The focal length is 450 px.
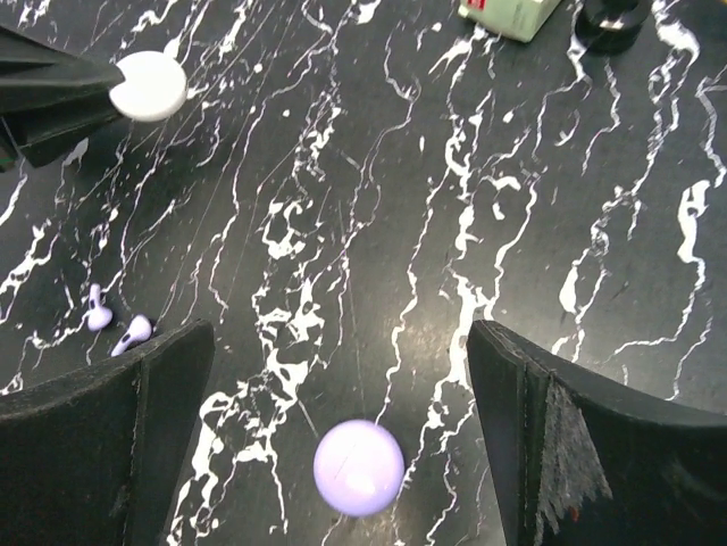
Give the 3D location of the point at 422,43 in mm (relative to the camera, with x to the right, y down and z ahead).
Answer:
(42, -168, 321)

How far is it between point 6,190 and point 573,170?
1.372 feet

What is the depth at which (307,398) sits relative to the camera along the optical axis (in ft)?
0.887

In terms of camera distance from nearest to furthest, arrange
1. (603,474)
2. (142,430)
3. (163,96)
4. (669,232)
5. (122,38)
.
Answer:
1. (603,474)
2. (142,430)
3. (669,232)
4. (163,96)
5. (122,38)

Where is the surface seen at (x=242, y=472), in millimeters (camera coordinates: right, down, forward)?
(-73, 116, 265)

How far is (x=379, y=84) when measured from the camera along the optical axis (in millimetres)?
318

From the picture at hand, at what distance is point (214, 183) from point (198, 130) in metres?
0.048

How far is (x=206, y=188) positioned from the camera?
319mm

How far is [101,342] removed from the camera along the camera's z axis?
301mm

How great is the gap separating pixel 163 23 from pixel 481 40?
0.258m

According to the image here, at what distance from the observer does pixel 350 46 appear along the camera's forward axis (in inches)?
13.00

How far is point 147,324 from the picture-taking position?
11.41 inches

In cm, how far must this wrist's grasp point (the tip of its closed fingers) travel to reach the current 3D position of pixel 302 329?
13.7

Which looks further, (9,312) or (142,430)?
(9,312)

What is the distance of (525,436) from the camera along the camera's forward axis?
98mm

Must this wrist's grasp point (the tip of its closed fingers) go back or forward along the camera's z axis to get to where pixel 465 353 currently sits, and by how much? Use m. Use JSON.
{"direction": "forward", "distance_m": 0.114}

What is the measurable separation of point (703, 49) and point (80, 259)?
44.7cm

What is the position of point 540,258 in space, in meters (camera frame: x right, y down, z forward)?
(0.106, -0.011, 0.270)

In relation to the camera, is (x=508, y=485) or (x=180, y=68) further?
(x=180, y=68)

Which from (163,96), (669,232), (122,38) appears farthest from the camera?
(122,38)

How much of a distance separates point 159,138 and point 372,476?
282mm

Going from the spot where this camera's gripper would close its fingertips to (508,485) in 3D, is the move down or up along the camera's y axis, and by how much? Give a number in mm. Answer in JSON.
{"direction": "down", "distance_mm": 35}

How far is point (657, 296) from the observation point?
254 millimetres

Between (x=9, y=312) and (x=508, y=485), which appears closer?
(x=508, y=485)

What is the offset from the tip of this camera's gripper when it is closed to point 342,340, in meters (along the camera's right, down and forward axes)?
(-0.005, 0.022, 0.127)

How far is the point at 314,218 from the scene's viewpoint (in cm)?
30.0
